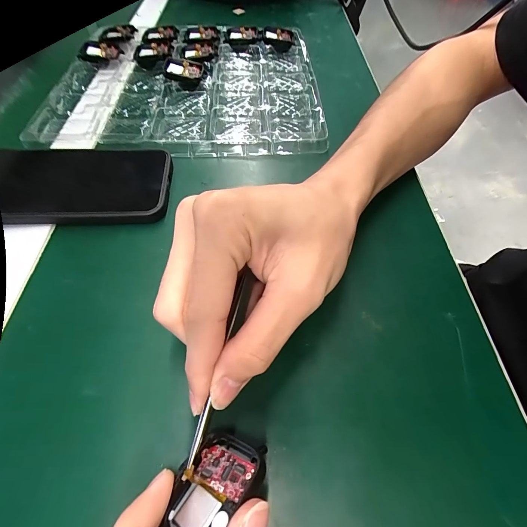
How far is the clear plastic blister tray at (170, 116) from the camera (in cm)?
33.2
